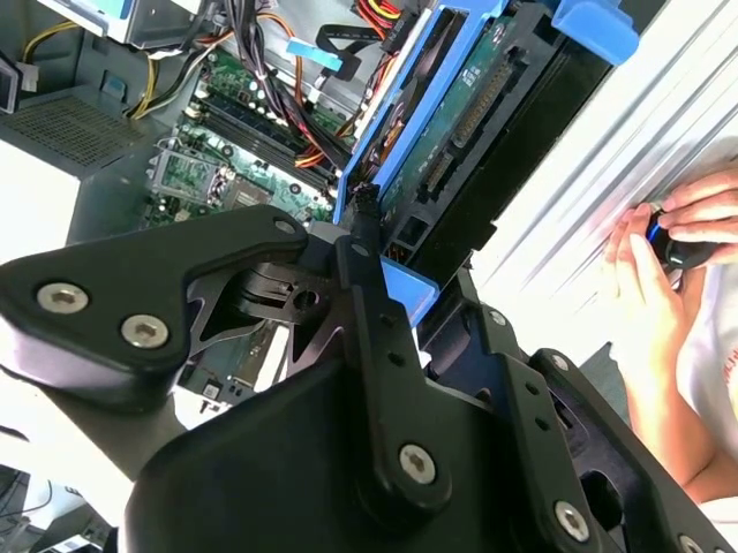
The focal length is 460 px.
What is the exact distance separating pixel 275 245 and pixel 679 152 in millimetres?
476

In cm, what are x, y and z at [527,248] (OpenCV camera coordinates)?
(17.4, -2.8, 49.6)

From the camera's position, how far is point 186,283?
79 millimetres

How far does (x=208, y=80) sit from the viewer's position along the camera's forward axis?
416 millimetres

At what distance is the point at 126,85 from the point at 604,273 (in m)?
0.515

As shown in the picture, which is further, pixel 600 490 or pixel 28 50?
pixel 28 50

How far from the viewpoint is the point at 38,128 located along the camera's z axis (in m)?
0.343

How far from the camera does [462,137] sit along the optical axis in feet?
0.383

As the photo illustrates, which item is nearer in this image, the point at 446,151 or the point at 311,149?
the point at 446,151

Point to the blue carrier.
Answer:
(404,126)

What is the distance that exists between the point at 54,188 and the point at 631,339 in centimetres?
55.2

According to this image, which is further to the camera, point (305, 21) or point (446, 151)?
point (305, 21)

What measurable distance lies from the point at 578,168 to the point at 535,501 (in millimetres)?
444

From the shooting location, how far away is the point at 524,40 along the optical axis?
10.4 cm

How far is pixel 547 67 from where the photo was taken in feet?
0.343

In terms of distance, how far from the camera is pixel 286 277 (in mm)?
109

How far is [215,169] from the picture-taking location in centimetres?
45.3

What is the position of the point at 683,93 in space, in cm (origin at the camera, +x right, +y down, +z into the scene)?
(28.6, -16.3, 40.9)
